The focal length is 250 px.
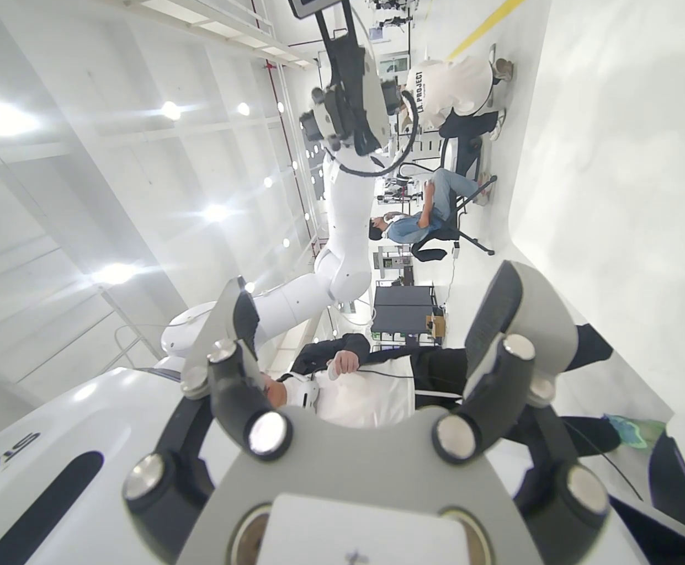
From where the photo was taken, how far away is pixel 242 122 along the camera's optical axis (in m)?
4.96

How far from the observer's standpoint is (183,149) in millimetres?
4231

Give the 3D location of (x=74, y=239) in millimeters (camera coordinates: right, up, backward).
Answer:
(-3536, 611, -3591)

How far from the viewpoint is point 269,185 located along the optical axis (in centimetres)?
561.8

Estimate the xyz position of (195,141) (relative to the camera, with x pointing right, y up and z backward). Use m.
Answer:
(-2.541, 2.493, -4.345)

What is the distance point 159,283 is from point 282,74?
211.68 inches

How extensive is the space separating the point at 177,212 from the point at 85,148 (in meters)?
1.26

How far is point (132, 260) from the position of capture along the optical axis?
167.45 inches

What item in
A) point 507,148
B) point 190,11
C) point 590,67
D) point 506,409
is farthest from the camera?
point 190,11

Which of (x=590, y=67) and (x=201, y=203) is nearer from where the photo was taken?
(x=590, y=67)

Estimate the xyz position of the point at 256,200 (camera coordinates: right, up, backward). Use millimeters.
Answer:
(-1866, 1850, -5458)

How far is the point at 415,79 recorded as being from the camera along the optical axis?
1.73m

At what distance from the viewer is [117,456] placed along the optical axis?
25.3cm

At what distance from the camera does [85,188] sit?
3599 millimetres

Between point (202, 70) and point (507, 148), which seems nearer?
point (507, 148)

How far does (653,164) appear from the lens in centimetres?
16.8

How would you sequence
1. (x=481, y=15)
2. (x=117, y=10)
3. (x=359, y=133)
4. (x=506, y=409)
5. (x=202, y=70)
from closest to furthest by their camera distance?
(x=506, y=409) < (x=359, y=133) < (x=481, y=15) < (x=117, y=10) < (x=202, y=70)

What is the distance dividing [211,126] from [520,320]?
582.4 centimetres

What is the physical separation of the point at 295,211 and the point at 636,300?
6.75 m

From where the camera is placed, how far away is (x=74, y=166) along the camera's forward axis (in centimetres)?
345.2

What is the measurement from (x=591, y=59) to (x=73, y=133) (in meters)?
5.14

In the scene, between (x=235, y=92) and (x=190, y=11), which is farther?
(x=235, y=92)

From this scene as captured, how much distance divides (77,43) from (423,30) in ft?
18.46
